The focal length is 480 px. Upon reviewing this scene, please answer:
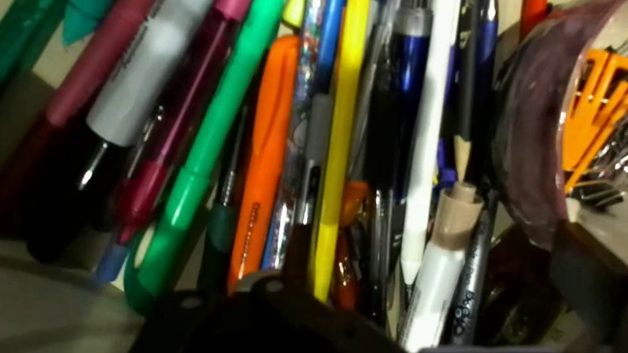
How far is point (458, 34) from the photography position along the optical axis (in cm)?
18.0

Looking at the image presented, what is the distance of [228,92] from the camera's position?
167 millimetres

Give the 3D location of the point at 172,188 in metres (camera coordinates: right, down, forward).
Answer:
(-0.051, 0.005, 0.177)

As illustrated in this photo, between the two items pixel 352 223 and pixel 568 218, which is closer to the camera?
pixel 568 218

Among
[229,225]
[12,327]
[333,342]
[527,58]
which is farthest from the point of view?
[229,225]

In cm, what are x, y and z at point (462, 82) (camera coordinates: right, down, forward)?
(5.8, -3.6, 18.4)

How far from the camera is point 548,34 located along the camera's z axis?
0.163m

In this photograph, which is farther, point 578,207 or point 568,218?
point 578,207

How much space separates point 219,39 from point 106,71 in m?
0.037

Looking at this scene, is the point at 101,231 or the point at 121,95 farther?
the point at 101,231

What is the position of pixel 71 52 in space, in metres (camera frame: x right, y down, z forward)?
(-0.078, -0.040, 0.161)

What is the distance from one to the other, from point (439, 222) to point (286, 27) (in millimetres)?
95

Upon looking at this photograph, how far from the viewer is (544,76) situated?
0.156m

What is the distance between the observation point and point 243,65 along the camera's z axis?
0.165m

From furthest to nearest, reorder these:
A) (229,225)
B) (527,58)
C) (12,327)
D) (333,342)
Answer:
(229,225)
(527,58)
(12,327)
(333,342)

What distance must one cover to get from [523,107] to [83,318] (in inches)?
6.44

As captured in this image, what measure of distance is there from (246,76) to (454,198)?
91 millimetres

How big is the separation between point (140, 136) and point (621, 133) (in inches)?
7.32

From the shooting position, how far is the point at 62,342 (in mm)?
146

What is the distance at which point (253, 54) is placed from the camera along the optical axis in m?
0.164

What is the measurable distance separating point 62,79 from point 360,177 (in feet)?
0.352

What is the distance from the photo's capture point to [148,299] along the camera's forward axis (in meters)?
0.187

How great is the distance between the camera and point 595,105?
6.99 inches
